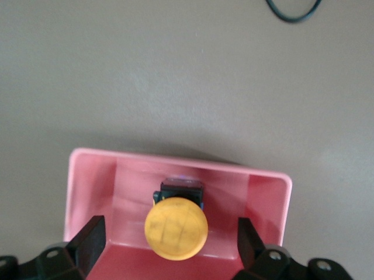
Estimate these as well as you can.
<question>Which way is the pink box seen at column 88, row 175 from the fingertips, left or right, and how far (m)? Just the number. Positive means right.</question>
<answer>-0.062</answer>
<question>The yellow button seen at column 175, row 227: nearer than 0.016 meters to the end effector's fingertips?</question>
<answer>Nope</answer>
